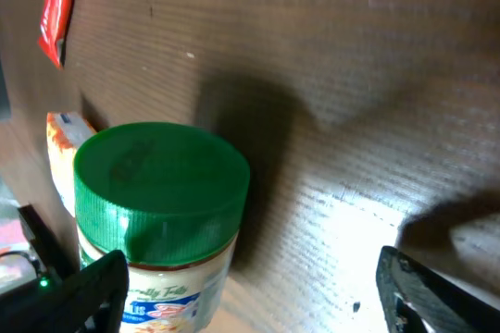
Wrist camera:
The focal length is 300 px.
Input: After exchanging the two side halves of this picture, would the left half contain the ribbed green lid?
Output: no
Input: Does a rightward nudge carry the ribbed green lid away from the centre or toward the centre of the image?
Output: toward the centre
